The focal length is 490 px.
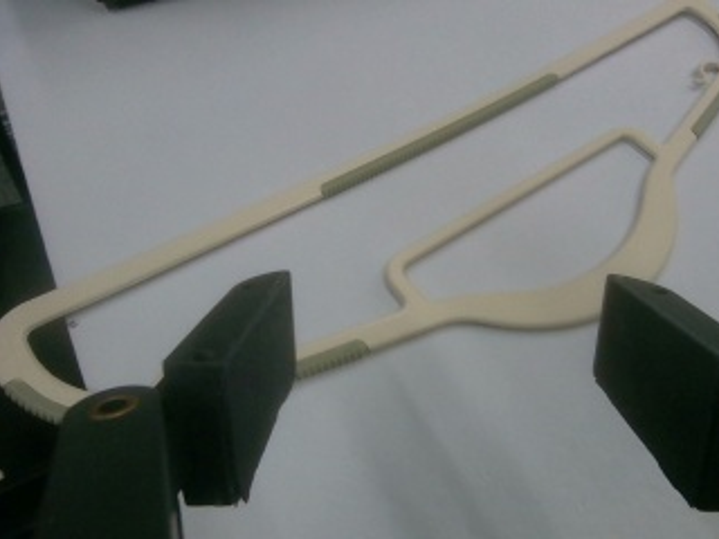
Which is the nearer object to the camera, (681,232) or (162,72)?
(681,232)

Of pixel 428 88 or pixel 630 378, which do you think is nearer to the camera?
pixel 630 378

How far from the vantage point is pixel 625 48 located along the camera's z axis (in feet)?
0.926

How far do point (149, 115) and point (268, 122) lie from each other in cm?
6.0

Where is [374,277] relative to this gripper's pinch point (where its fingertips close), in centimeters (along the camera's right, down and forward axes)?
(-1.2, -0.3, 8.9)

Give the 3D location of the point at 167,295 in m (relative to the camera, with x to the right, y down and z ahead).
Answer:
(-0.074, 0.010, 0.198)

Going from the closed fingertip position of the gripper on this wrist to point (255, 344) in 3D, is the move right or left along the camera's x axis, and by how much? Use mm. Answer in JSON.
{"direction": "left", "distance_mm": 35}

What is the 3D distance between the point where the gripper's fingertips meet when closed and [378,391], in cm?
7.4

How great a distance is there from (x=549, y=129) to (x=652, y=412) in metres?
0.198

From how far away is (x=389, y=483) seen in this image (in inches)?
6.21

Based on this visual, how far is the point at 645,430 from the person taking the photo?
0.082m

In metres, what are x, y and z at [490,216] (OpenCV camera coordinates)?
(0.059, -0.024, 0.215)

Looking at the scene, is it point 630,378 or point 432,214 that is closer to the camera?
point 630,378

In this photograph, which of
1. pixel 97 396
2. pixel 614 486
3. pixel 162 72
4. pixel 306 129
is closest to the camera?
pixel 97 396

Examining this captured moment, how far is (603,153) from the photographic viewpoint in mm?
235

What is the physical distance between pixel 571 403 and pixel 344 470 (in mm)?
83

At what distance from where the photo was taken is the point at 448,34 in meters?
0.290

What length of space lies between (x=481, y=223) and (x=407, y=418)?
0.093 meters

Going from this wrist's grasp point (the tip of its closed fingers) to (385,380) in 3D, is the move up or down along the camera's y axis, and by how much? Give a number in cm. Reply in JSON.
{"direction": "down", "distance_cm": 3.4}

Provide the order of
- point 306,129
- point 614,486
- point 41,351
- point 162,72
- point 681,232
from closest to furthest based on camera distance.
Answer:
point 614,486 < point 41,351 < point 681,232 < point 306,129 < point 162,72

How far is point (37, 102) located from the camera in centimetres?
26.1

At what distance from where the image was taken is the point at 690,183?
0.223 meters

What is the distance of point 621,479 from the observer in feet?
0.509

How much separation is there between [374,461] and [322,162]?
13.7cm

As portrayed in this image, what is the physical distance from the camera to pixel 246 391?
0.077 metres

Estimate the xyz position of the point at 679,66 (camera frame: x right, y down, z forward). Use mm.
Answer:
(189, -121, 272)

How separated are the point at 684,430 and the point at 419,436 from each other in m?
0.103
